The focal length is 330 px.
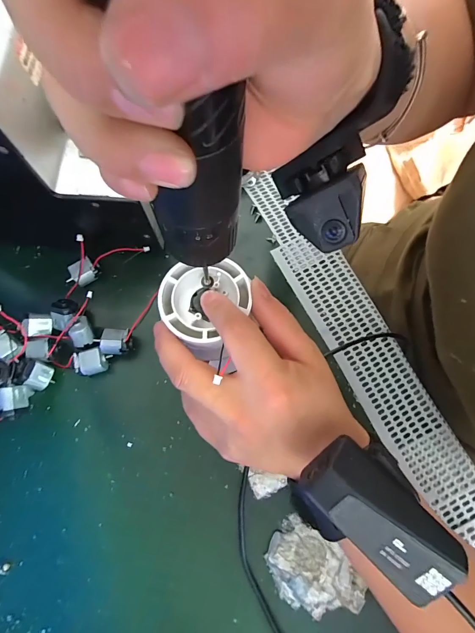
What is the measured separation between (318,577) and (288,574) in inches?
0.77

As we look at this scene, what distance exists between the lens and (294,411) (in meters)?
0.160

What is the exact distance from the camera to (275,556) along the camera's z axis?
0.220 metres

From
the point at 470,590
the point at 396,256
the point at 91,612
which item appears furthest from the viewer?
the point at 396,256

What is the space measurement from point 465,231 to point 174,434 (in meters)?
0.225

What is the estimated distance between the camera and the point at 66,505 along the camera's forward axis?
0.232m

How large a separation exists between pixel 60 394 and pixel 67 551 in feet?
0.348

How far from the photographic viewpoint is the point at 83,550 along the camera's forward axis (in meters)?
0.224

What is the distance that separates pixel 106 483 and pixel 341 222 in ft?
0.756

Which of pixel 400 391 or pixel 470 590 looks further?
pixel 400 391

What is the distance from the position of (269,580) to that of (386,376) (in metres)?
0.163

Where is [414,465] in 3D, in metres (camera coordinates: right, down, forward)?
(0.127, 0.107, 0.237)

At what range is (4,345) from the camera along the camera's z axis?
23.8 centimetres

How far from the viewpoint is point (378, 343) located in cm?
26.2

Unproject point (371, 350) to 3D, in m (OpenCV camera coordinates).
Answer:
(0.106, 0.027, 0.261)

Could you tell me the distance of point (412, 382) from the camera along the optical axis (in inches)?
9.90

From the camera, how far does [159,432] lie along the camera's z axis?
0.248 metres

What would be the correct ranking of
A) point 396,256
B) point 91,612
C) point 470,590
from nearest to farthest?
point 470,590, point 91,612, point 396,256

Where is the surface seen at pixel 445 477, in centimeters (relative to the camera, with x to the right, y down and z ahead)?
(14.7, 11.3, 23.3)

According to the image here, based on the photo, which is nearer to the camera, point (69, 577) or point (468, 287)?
point (468, 287)

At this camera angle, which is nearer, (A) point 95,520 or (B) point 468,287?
(B) point 468,287

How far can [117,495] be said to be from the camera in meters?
0.233

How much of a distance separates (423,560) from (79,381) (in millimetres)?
240
